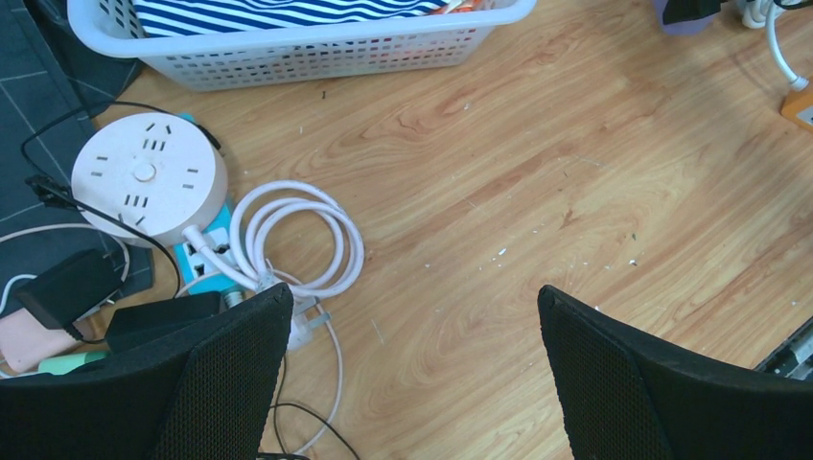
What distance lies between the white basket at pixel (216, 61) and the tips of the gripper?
The gap between the jaw tips and the white basket is about 10.9 inches.
